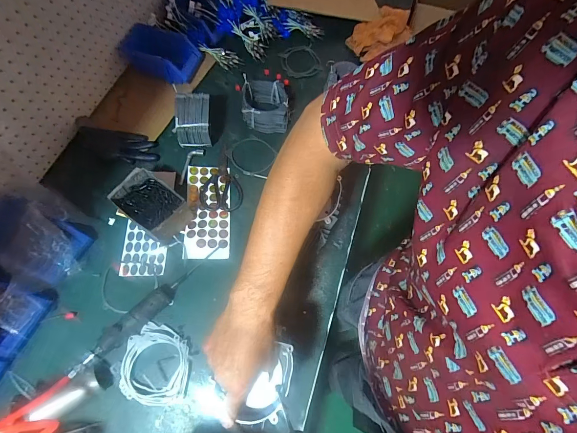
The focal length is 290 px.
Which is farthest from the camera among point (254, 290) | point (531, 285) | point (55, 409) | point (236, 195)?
point (236, 195)

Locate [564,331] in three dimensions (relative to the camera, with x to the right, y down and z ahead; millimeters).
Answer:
(141, 59, 150)

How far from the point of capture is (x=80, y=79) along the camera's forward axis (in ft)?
2.317

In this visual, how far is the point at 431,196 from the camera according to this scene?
0.805 feet

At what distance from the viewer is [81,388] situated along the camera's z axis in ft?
1.754

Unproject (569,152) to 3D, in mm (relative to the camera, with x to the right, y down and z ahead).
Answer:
(142, -32, 148)

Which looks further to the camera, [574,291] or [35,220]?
[35,220]

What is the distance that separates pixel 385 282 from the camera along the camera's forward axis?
1.403ft

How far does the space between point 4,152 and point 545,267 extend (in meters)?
0.847

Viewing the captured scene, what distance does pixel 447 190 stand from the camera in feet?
0.763

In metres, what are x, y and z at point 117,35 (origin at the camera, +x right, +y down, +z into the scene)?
(-0.442, -0.467, 0.760)

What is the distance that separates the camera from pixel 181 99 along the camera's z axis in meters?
0.696

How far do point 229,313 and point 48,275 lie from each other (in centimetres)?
45.7

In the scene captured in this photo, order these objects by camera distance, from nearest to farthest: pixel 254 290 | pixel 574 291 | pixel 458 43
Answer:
pixel 574 291
pixel 458 43
pixel 254 290

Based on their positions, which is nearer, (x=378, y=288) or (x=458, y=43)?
(x=458, y=43)

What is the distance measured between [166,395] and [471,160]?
643 millimetres

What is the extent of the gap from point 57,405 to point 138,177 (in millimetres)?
448

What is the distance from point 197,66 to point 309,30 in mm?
400

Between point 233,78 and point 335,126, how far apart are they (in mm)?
681

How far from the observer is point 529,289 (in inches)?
6.55

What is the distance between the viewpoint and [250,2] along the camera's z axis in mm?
911

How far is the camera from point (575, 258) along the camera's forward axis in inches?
5.61

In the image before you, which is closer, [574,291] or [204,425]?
[574,291]
